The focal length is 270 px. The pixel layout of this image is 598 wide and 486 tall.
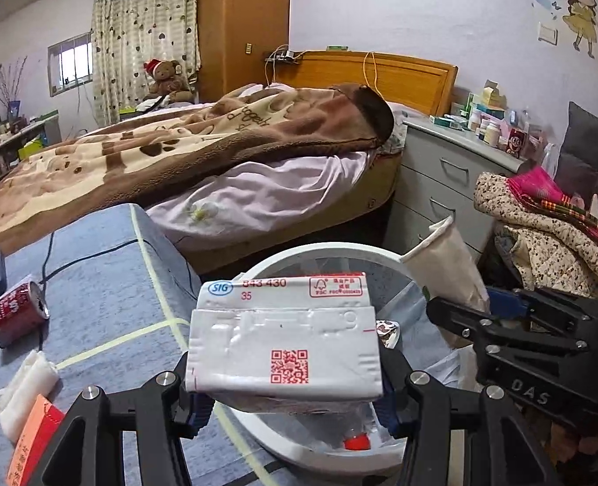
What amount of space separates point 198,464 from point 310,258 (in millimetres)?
233

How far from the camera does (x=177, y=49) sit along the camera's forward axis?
183.7cm

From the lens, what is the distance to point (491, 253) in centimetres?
65.3

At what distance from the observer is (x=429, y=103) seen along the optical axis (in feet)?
3.17

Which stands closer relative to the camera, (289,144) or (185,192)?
(185,192)

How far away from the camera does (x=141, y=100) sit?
193.8 cm

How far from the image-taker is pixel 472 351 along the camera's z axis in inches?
7.51

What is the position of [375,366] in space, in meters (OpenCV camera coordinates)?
(0.022, 0.034, 0.068)

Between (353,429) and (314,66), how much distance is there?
182.9cm

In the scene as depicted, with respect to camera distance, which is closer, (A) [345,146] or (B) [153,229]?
(B) [153,229]

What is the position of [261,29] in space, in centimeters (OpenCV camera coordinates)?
(-27.1, -162.6, 156.7)

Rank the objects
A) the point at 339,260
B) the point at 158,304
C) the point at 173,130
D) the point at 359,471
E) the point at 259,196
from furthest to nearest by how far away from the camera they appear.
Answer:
1. the point at 173,130
2. the point at 259,196
3. the point at 339,260
4. the point at 158,304
5. the point at 359,471

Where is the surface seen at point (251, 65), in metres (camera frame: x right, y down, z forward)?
(-0.348, -1.346, 1.701)

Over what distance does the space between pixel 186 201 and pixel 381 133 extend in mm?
607

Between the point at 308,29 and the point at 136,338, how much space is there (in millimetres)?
2098

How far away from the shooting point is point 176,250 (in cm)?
47.2

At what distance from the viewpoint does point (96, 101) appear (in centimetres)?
166.3

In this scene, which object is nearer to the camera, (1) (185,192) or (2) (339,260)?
(2) (339,260)

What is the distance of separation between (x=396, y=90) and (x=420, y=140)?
0.54m

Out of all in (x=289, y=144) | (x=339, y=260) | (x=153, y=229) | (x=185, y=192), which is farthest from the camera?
(x=289, y=144)

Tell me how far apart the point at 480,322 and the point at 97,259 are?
0.39 metres

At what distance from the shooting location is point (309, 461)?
0.13 metres

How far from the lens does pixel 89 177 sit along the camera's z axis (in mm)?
629
